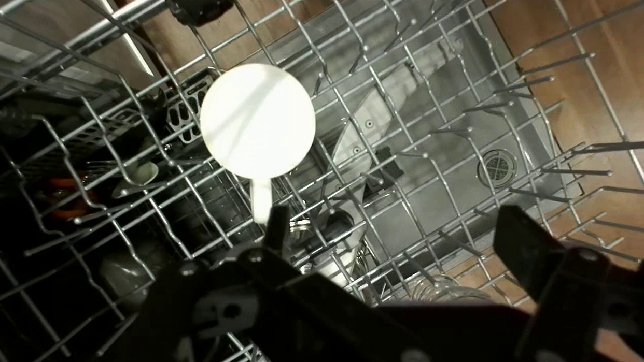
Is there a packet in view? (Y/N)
N

Locate a mug and estimate the distance from the camera (centimeters).
(257, 120), 25.1 cm

